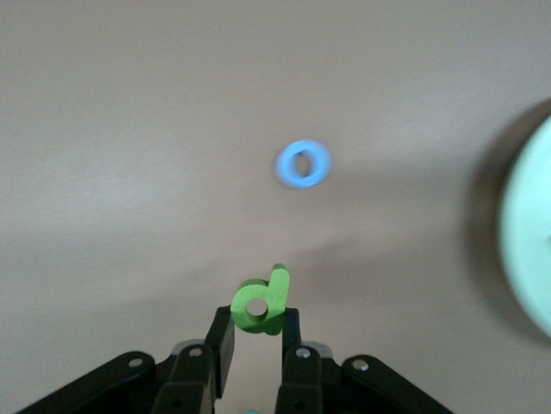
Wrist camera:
Looking at this photo, what's the depth of the spot at (529, 19)? Measure in centimeters. around 22.8 cm
Looking at this photo, what's the depth of the spot at (428, 151)? Measure in centimeters. around 23.3 cm
Looking at this photo, what's the depth of the spot at (527, 110)? Measure in centimeters. around 23.3 cm
